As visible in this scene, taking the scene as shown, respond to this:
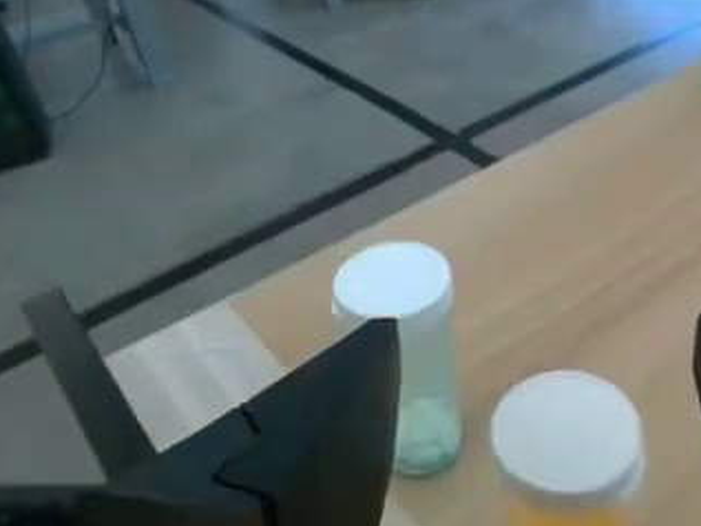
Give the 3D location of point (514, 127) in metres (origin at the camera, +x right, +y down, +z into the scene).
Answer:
(0.518, -0.430, 2.200)

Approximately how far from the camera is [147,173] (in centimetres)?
235.1

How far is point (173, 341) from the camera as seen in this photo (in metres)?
0.25

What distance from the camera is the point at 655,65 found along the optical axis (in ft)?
7.76

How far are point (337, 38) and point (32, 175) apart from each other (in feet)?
4.18

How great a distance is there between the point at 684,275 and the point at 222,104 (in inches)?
100.91

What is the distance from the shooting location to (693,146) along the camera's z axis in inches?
11.39

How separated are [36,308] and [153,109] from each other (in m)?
2.62

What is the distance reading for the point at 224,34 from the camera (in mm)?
3208

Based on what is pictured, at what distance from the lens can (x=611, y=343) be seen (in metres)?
0.21

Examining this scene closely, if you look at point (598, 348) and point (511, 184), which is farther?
point (511, 184)

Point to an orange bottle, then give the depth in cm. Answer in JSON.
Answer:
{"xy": [565, 487], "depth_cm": 11.6}

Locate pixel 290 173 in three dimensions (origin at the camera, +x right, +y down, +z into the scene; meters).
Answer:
(-0.169, -0.271, 2.208)

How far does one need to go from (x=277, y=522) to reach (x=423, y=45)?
114.78 inches

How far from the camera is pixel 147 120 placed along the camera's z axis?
2.66 meters

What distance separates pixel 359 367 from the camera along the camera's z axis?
8.7 centimetres

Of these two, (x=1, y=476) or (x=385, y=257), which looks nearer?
(x=385, y=257)

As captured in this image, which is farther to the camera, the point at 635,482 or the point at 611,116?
the point at 611,116
